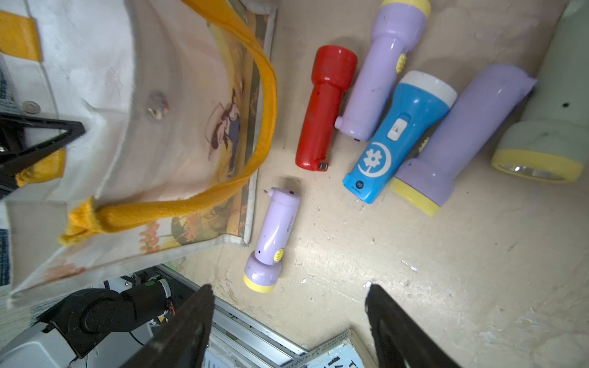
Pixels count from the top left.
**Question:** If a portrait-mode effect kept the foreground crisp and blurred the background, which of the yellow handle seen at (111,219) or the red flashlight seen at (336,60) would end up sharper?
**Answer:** the yellow handle

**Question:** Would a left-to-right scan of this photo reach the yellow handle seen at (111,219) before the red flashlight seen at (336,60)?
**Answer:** yes

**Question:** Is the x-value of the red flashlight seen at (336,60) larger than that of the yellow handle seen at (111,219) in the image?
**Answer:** yes

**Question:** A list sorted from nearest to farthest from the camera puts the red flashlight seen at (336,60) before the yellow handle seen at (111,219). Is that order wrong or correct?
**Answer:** wrong

